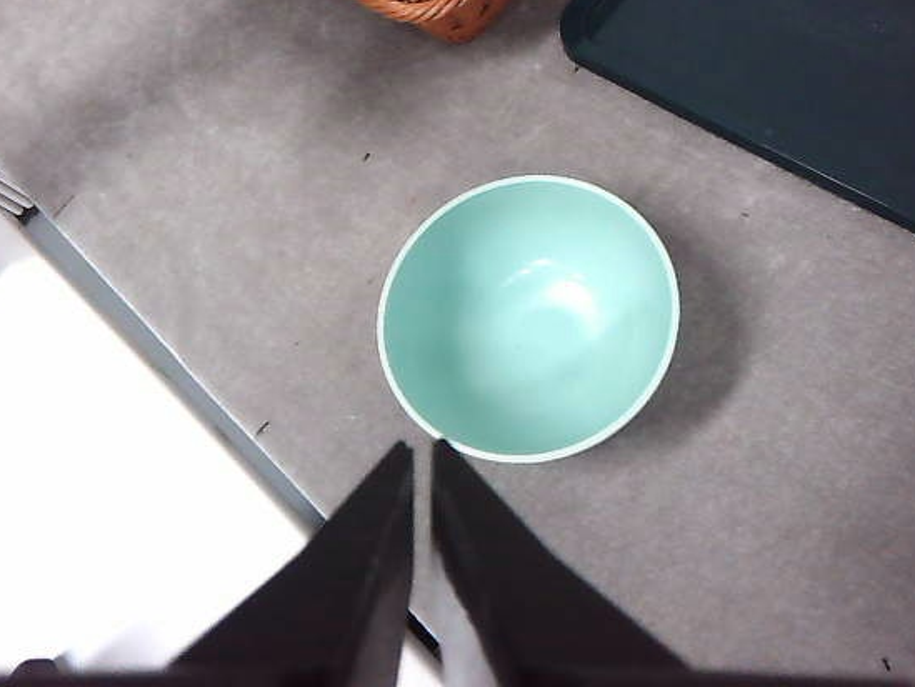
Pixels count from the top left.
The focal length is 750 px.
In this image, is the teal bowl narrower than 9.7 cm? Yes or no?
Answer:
No
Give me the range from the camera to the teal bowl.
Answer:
35.3 cm
